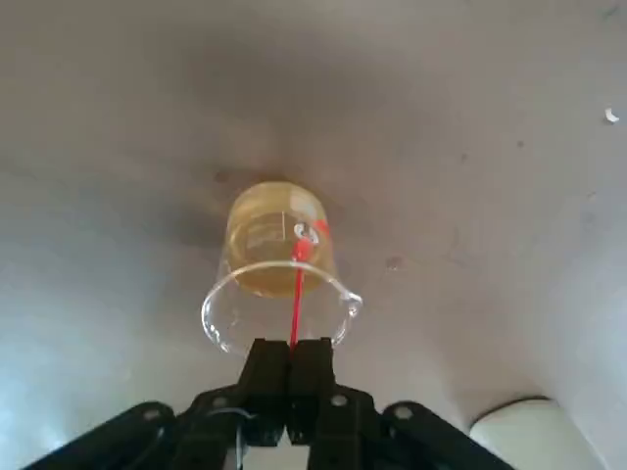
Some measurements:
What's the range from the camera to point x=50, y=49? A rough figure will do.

0.20 metres from the camera.

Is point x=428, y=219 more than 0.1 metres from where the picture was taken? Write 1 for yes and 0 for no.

1

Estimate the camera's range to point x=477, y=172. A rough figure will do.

0.26 metres from the camera.

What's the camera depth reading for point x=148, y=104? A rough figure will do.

0.22 metres from the camera.

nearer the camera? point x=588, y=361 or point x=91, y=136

Should be point x=91, y=136.

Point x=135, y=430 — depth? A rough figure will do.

That's 0.09 metres.

